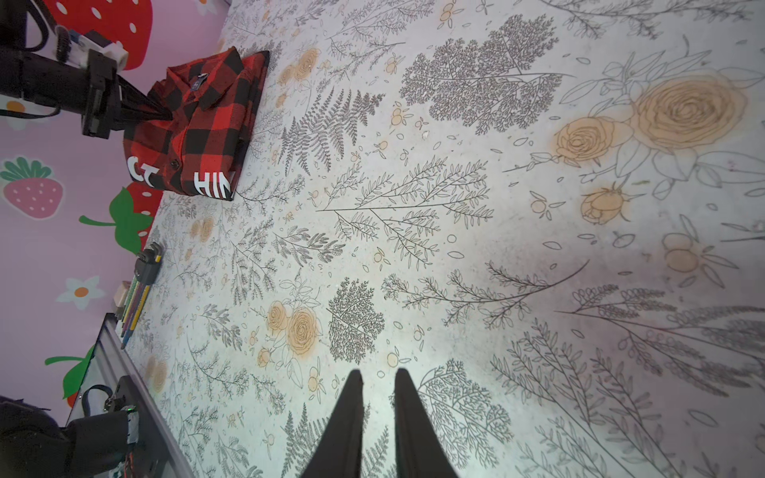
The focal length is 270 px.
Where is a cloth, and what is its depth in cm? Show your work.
Position in the image: (184, 155)
Opposite edges: (173, 191), (206, 58)
Span in the image = √((206 - 173)² + (191 - 58)²) = 137 px
Physical span ≈ 21.4 cm
Depth = focal length × physical span / span in the image = 270 × 21.4 / 137 = 42.2 cm
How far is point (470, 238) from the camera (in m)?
0.181
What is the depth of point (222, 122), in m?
0.387
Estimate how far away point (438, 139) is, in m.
0.214
